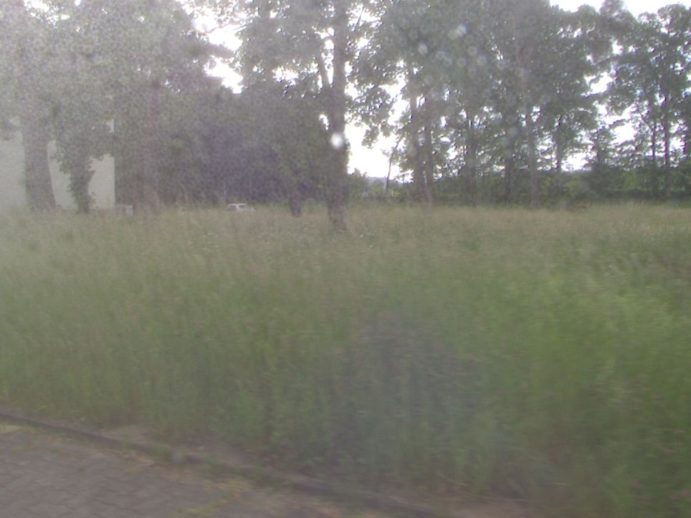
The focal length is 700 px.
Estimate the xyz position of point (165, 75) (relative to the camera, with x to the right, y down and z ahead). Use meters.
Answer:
(-5.23, -5.14, 19.84)

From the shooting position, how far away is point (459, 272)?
3933mm

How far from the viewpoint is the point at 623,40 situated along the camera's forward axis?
7.71m

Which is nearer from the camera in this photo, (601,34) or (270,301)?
(270,301)

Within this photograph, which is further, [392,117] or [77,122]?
[77,122]

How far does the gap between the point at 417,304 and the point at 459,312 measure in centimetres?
45

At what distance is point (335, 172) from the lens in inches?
798

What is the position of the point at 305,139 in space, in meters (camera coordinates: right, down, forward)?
(-1.24, -3.57, 21.60)

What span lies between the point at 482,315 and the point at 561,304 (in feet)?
1.66

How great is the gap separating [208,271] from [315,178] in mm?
18189

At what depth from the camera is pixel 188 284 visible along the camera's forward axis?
202 inches

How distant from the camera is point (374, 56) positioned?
19.3 m

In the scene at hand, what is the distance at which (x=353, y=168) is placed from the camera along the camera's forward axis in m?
20.8

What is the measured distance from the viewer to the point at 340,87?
66.2ft

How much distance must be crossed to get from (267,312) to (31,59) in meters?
15.1

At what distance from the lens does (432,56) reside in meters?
19.5

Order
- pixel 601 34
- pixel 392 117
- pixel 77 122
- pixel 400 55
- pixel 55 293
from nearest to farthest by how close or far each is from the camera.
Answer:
pixel 55 293 < pixel 601 34 < pixel 400 55 < pixel 392 117 < pixel 77 122

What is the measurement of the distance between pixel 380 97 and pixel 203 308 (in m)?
16.9

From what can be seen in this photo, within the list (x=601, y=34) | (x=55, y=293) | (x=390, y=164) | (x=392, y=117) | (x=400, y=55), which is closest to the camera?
(x=55, y=293)

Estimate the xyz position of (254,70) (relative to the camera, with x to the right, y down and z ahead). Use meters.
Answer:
(-2.90, -5.74, 21.79)

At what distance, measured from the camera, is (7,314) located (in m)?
5.63

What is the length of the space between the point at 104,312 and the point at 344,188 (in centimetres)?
1572

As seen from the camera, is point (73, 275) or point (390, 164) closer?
point (73, 275)
